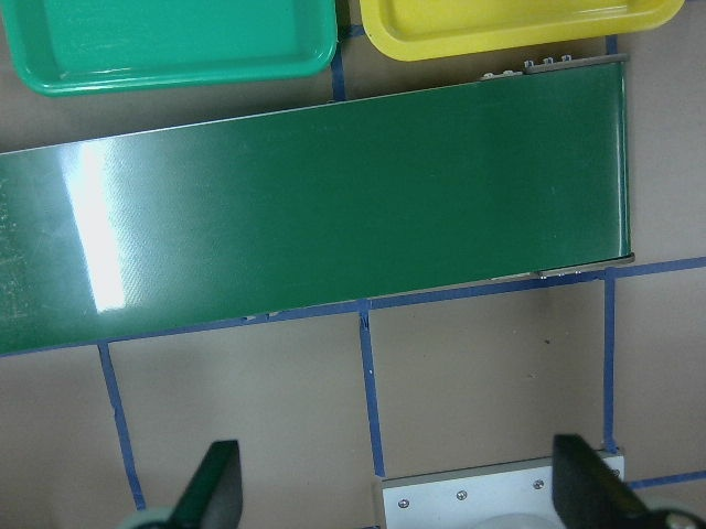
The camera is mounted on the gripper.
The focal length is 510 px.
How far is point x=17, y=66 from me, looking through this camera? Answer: 15.5 in
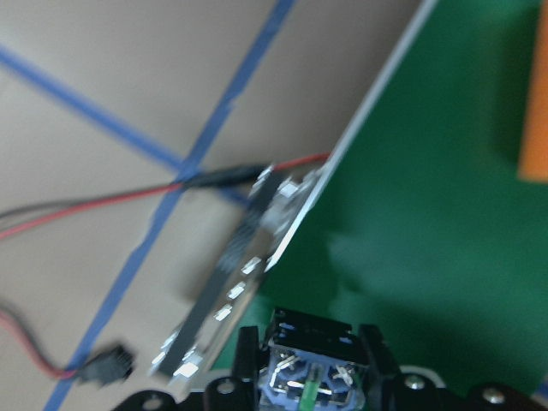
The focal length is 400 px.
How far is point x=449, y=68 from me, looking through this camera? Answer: 6.9 in
